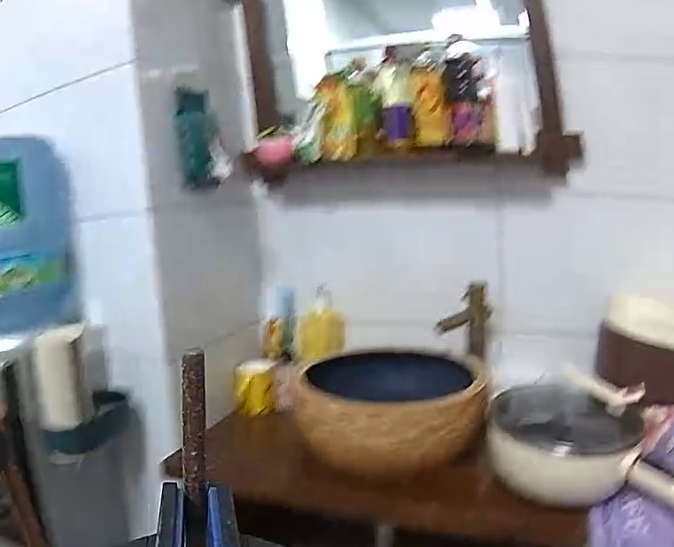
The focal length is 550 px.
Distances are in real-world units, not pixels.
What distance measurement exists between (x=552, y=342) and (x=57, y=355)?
3.341 feet

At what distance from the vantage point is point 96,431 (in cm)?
89.8

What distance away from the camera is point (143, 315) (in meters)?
1.02

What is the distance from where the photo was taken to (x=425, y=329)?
125.7 cm

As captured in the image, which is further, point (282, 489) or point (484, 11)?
point (484, 11)

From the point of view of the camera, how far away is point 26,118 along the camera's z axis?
1.05 metres

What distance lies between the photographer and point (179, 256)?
1.06m

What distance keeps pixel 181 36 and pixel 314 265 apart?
62.0 centimetres

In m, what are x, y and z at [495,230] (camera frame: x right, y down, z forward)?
(0.355, -0.101, 1.177)

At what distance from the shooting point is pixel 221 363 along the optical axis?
3.948 feet

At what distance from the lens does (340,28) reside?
4.042 feet

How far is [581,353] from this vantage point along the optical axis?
113.7 centimetres

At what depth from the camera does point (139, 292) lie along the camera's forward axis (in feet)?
3.33

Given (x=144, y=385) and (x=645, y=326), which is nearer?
(x=645, y=326)

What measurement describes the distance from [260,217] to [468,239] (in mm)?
512

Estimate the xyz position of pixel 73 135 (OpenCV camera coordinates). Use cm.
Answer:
(-52.5, -30.4, 101.7)

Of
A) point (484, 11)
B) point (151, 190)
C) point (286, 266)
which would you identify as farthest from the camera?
point (286, 266)

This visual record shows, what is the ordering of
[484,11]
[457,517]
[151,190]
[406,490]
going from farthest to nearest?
[484,11] > [151,190] > [406,490] > [457,517]

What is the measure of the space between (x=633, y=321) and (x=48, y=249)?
1.12 m

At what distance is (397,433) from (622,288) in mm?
635

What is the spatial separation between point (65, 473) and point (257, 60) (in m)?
1.05

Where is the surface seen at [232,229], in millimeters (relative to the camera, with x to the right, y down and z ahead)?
(-241, -104, 1262)

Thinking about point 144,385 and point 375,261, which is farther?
point 375,261
